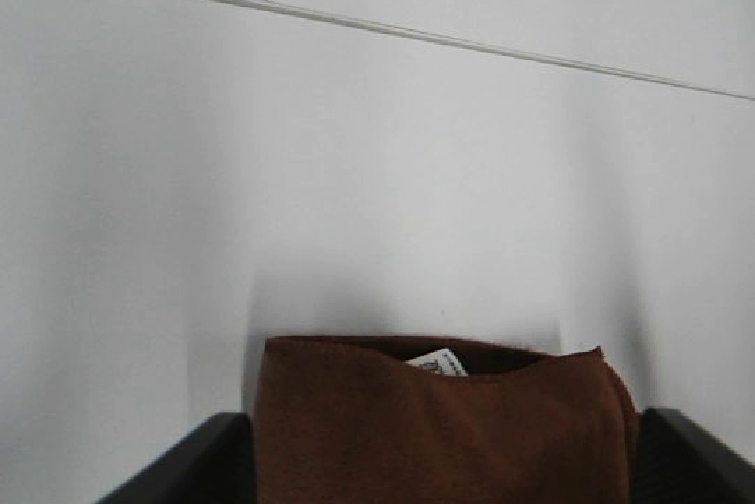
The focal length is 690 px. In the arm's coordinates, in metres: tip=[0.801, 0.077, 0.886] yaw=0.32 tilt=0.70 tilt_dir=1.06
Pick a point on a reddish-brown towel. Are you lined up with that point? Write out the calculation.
Reddish-brown towel: at (429, 503)
Where the gripper would land if lowered straight down: (208, 393)
Gap right in the image ≈ 0.058 m
Gap up in the image ≈ -0.033 m
Image right, in the arm's axes = (cos(yaw), sin(yaw)) = (cos(0.32), sin(0.32)) = (0.949, 0.315)
Image up, in the arm's axes = (-sin(yaw), cos(yaw)) = (-0.315, 0.949)
Move = gap right × image right + gap up × image up = 0.058 × (0.949, 0.315) + (-0.033) × (-0.315, 0.949) = (0.065, -0.013) m
Target = tip + move = (0.801, 0.077) + (0.065, -0.013) = (0.866, 0.064) m
Length of the move = √(0.065² + (-0.013)²) = 0.066 m
Lined up (within 0.02 m)? 0.066 ≥ 0.02, so no
